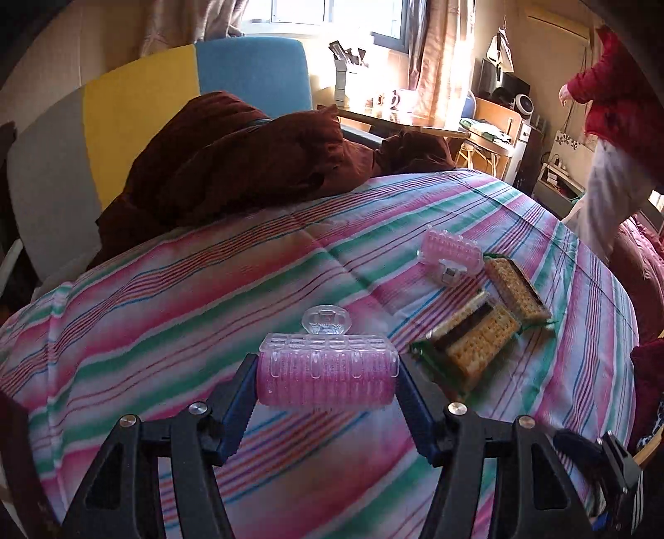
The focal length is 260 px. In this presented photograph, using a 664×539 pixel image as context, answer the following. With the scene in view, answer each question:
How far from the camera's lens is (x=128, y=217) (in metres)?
0.254

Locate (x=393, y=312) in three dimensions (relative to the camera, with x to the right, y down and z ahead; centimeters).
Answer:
(5.4, 1.8, 20.1)

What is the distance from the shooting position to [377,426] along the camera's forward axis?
0.139m

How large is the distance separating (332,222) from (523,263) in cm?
25.5

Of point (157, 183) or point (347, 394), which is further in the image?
point (157, 183)

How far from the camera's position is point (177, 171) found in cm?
24.0

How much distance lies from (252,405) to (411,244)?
0.234 metres

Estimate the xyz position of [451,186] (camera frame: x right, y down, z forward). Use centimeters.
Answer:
(22.6, -18.8, 39.5)

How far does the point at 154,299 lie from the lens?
0.191 metres

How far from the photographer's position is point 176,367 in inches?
6.01

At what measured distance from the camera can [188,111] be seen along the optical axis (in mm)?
251

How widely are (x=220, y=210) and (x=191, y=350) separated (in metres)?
0.163

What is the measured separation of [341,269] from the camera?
0.227 metres

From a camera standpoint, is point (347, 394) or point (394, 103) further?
point (394, 103)

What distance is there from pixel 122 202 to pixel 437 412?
1.284ft

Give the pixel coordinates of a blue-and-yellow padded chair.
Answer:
(199,86)

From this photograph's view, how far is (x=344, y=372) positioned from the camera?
10.7 centimetres

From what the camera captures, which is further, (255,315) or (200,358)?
(255,315)

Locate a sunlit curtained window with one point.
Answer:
(332, 16)
